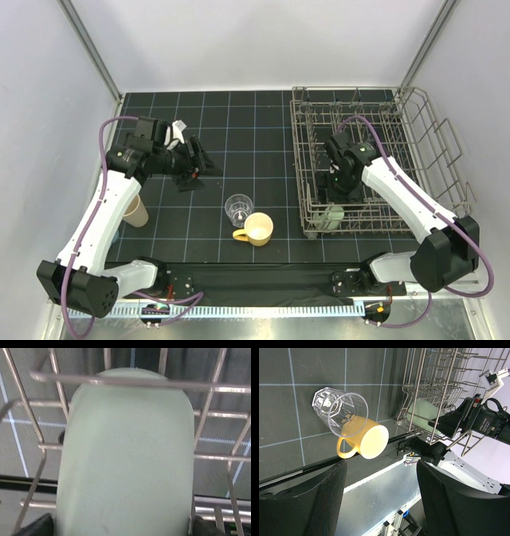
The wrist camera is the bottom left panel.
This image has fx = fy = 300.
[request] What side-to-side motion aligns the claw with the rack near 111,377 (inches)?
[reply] left 0.2
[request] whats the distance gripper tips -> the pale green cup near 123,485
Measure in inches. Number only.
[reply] 1.2
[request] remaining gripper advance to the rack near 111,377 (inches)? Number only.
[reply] 1.8
